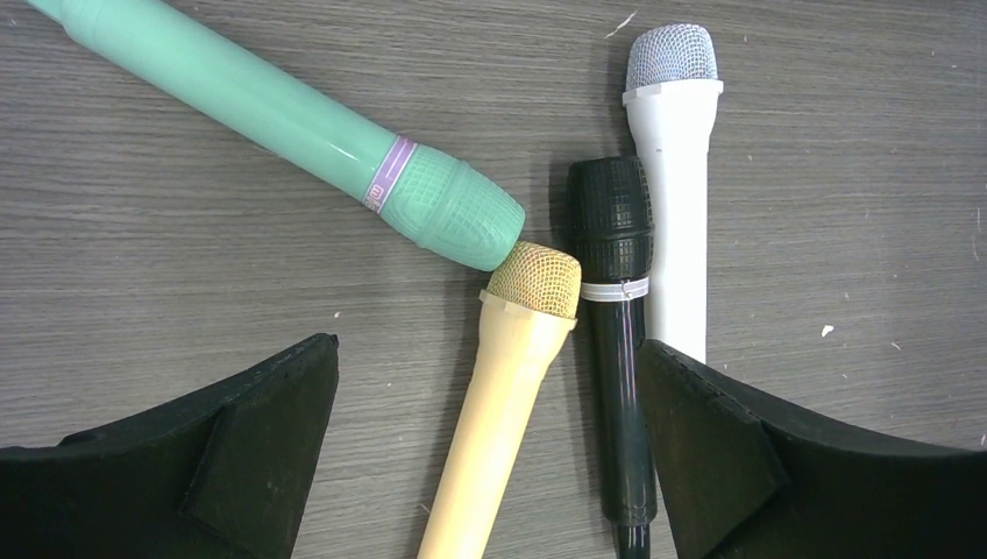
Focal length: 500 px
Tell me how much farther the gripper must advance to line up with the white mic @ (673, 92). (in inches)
5.7 inches.
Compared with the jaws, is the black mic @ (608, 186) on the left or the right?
Right.
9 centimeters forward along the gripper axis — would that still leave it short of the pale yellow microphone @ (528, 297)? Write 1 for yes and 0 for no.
0
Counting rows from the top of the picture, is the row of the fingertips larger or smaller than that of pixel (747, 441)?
Smaller.
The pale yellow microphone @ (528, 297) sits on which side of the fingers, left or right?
Right.
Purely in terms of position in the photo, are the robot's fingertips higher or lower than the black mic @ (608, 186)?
Lower.
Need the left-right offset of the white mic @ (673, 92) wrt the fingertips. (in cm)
Right 9.0 centimeters.
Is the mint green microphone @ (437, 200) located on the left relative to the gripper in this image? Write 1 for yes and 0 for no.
1
